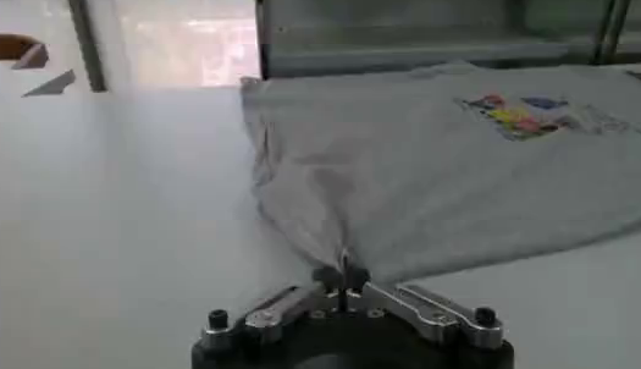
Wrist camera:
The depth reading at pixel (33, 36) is 158.6 cm.
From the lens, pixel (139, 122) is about 46.2 cm away.
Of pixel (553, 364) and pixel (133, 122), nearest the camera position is pixel (553, 364).
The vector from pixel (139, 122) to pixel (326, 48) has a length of 83.1 cm.
